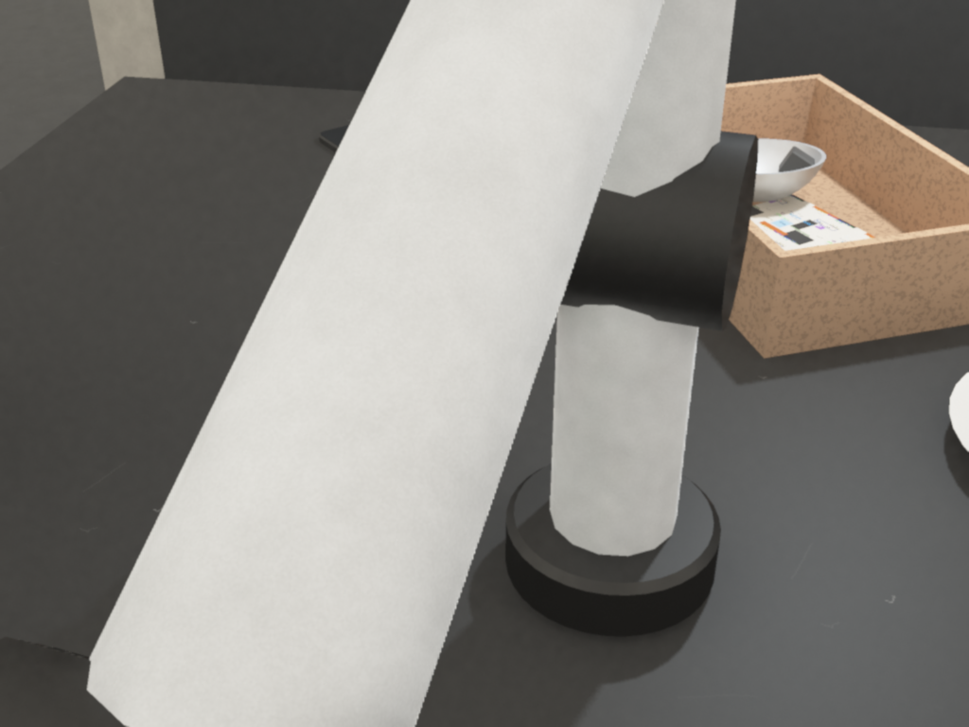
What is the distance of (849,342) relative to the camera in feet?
2.558

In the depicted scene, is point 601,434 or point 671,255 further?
point 601,434

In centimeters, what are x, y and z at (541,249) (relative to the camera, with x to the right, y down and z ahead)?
(1.3, -2.5, 25.2)

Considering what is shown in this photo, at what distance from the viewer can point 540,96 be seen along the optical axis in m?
0.261

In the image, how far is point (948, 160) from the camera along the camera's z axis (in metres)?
0.853

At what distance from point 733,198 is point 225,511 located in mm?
286

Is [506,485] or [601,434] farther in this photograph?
[506,485]

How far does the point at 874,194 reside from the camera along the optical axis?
947mm

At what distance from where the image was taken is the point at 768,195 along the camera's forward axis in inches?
34.72

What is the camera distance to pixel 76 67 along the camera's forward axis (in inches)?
126.26

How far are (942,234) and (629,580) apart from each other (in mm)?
365

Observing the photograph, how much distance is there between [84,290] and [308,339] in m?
0.670

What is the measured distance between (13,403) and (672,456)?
0.426 metres

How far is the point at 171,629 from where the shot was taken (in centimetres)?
20.1

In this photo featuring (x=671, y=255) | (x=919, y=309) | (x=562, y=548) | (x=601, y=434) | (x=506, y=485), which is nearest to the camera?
(x=671, y=255)

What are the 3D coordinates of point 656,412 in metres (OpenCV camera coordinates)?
(0.076, 0.022, 0.512)

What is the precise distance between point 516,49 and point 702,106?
7.56 inches

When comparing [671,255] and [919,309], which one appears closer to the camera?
[671,255]

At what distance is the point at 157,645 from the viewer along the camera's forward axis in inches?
7.87

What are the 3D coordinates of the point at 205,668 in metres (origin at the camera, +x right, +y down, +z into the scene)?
(-0.047, 0.052, 0.196)

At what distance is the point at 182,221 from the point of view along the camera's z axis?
37.03 inches

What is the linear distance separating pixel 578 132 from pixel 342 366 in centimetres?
8.5

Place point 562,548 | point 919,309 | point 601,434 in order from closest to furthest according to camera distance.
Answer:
1. point 601,434
2. point 562,548
3. point 919,309
